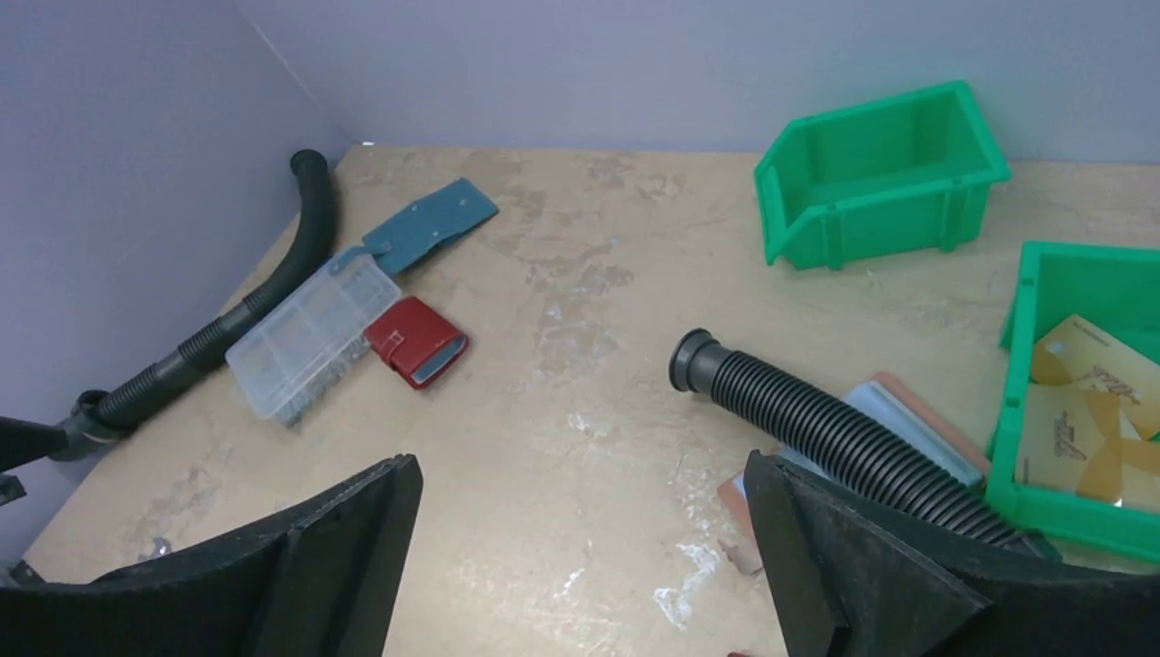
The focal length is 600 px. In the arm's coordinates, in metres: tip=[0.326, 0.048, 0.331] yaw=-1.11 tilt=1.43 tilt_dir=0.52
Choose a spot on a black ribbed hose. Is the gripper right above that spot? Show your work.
Black ribbed hose: pixel (807, 418)
Where the gripper would land: below the picture
Gap right in the picture ≈ 0.068 m
Gap up in the picture ≈ 0.145 m
Picture right, in the arm's axes = (cos(yaw), sin(yaw)) = (cos(-1.11), sin(-1.11)) = (0.445, -0.896)
Picture up, in the arm's axes = (-sin(yaw), cos(yaw)) = (0.896, 0.445)
Move = gap right × picture right + gap up × picture up = 0.068 × (0.445, -0.896) + 0.145 × (0.896, 0.445) = (0.160, 0.004) m
Target = tip + move = (0.326, 0.048) + (0.160, 0.004) = (0.486, 0.052) m
Distance to move = √(0.160² + 0.004²) = 0.160 m
Lined up (within 0.02 m)? 0.160 ≥ 0.02, so no
